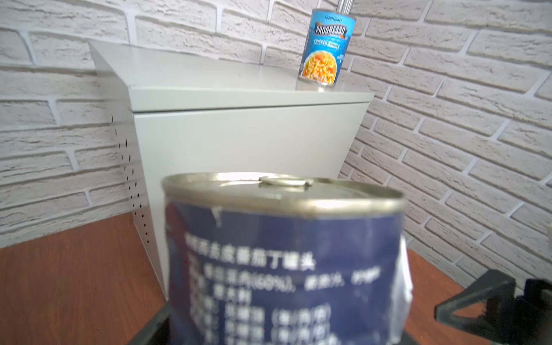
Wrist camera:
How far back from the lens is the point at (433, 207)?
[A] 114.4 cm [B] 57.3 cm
[B] 57.3 cm
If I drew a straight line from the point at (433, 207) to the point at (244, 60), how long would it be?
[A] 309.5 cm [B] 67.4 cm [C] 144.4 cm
[B] 67.4 cm
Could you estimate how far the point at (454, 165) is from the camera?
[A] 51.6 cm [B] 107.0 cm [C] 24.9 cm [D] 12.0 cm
[A] 51.6 cm
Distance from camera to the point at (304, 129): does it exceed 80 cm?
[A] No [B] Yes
[A] No
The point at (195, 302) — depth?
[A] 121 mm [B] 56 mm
[B] 56 mm
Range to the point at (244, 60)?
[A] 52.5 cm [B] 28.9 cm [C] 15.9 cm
[A] 52.5 cm
